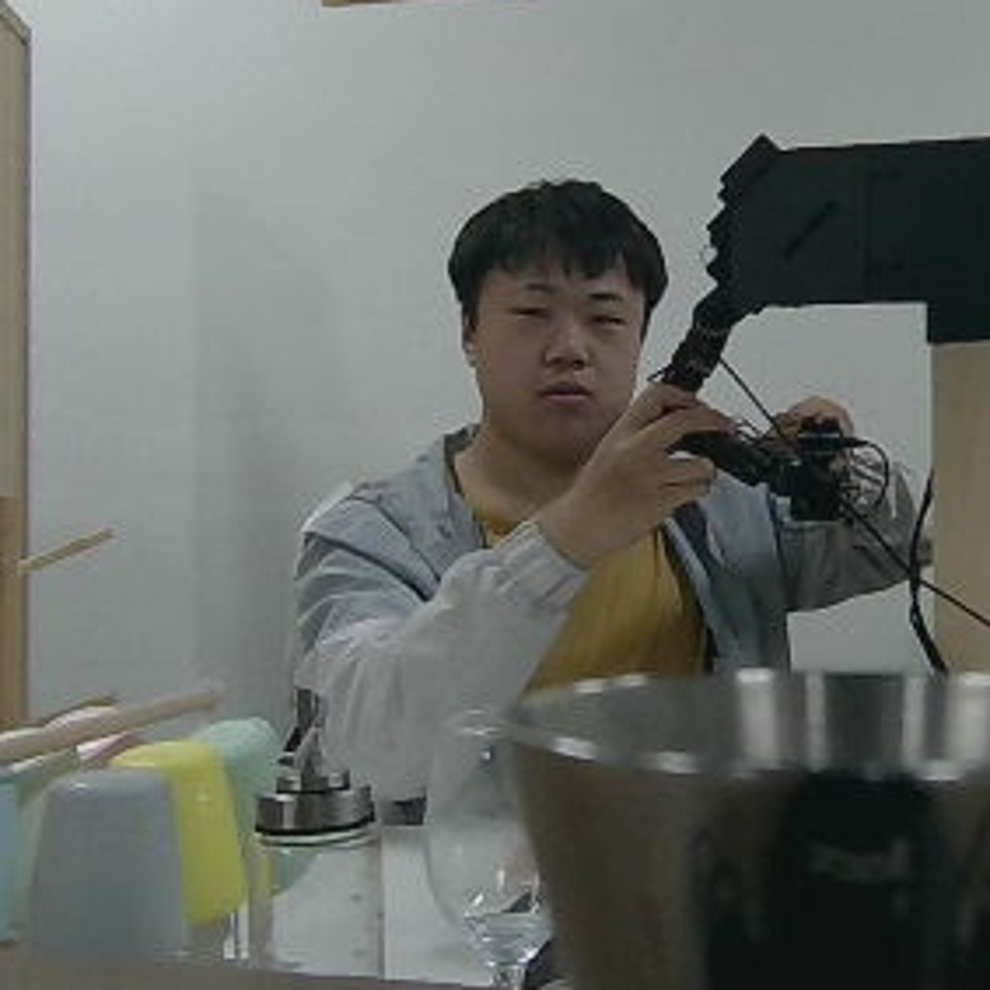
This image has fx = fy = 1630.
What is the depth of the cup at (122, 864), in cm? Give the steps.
True size ≈ 6.5 cm
Edges: (33, 864), (180, 864)
Apparent size = 180 - 33 = 147 px
Distance = focal length × true size / apparent size = 1630 × 6.5 / 147 = 72.1 cm
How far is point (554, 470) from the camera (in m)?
1.551
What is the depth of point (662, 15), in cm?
260.4
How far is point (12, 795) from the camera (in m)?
0.805
